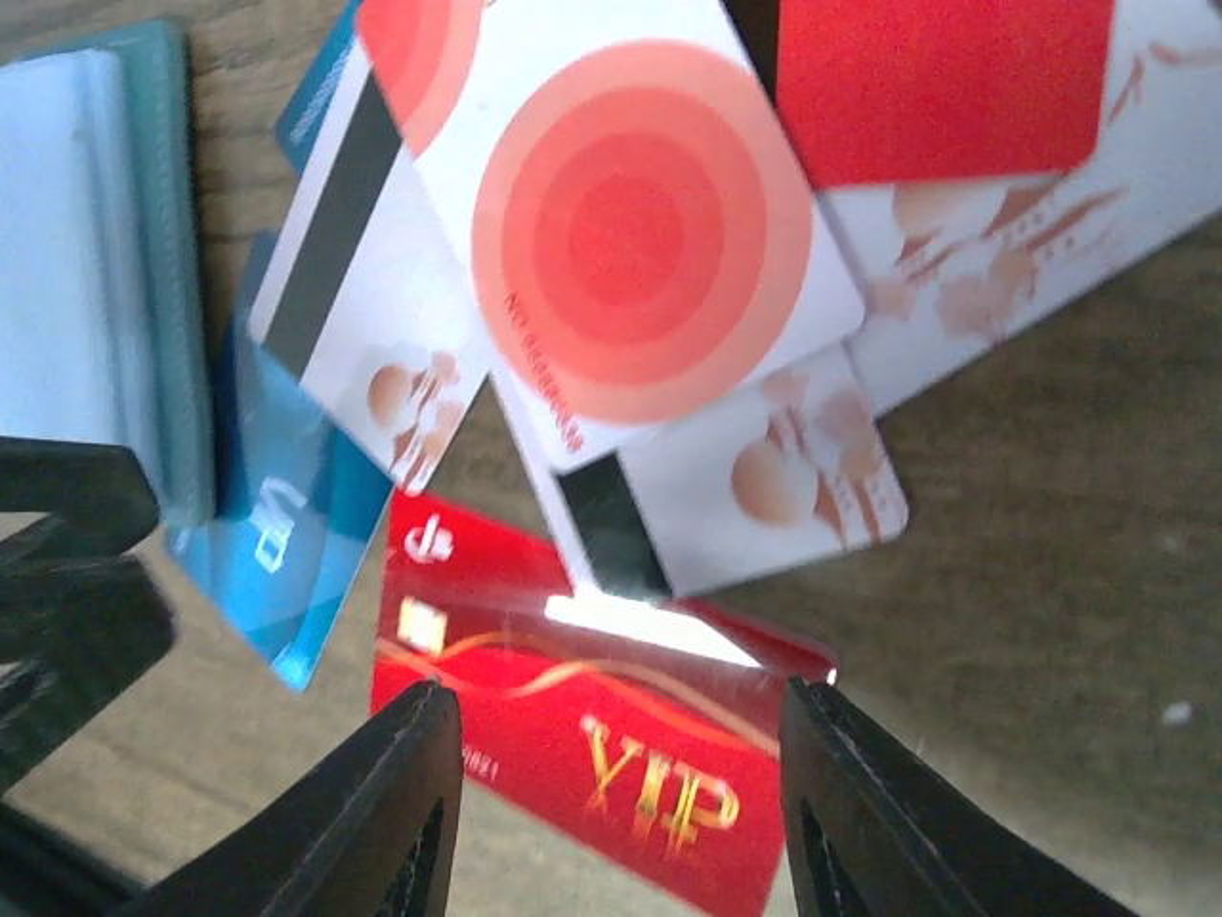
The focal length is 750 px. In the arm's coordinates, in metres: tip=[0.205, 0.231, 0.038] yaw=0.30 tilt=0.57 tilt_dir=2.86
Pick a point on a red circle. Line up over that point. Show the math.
Red circle: pixel (642, 230)
Spot straight below the gripper: (695, 657)
Offset right in the image ≈ -0.008 m
Offset up in the image ≈ 0.065 m
Image right, in the arm's axes = (cos(yaw), sin(yaw)) = (cos(0.30), sin(0.30)) = (0.955, 0.296)
Image up, in the arm's axes = (-sin(yaw), cos(yaw)) = (-0.296, 0.955)
Move = offset right × image right + offset up × image up = -0.008 × (0.955, 0.296) + 0.065 × (-0.296, 0.955) = (-0.027, 0.060) m
Goal = tip + move = (0.205, 0.231) + (-0.027, 0.060) = (0.178, 0.291) m
Distance to move = √((-0.027)² + 0.060²) = 0.066 m
Lined up before the move (within 0.02 m)? 0.066 ≥ 0.02, so no
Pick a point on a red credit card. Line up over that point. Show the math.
Red credit card: pixel (621, 717)
Spot straight below the gripper: (695, 657)
Offset right in the image ≈ -0.014 m
Offset up in the image ≈ -0.014 m
Image right, in the arm's axes = (cos(yaw), sin(yaw)) = (cos(0.30), sin(0.30)) = (0.955, 0.296)
Image up, in the arm's axes = (-sin(yaw), cos(yaw)) = (-0.296, 0.955)
Move = offset right × image right + offset up × image up = -0.014 × (0.955, 0.296) + (-0.014) × (-0.296, 0.955) = (-0.009, -0.018) m
Goal = tip + move = (0.205, 0.231) + (-0.009, -0.018) = (0.196, 0.213) m
Distance to move = √((-0.009)² + (-0.018)²) = 0.02012 m
Lined up before the move (within 0.02 m)? 0.02012 ≥ 0.02, so no
